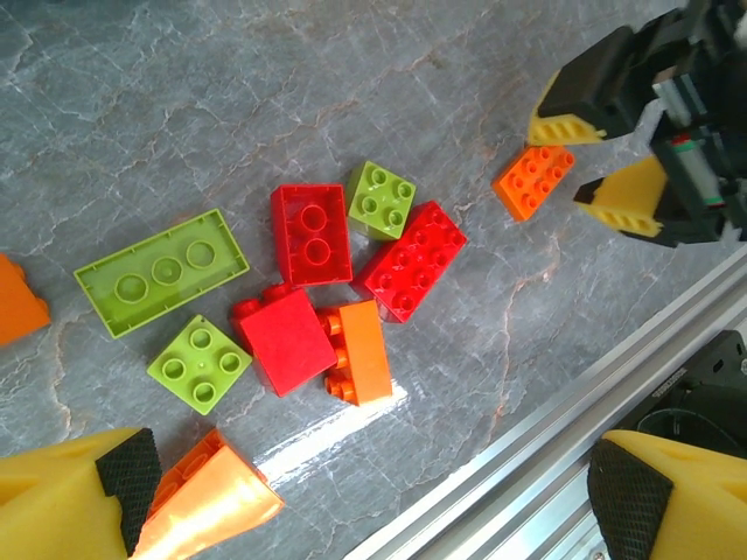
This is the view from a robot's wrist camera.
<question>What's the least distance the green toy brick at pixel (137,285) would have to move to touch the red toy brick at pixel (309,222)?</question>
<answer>Approx. 0.5 inches.</answer>
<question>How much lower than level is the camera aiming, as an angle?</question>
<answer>Approx. 63 degrees.</answer>
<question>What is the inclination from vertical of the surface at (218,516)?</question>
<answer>Approx. 89 degrees.</answer>
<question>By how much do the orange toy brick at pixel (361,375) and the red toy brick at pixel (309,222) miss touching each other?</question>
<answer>Approx. 0.4 inches.</answer>
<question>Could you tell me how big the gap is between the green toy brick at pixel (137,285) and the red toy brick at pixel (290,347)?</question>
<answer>Approx. 0.5 inches.</answer>
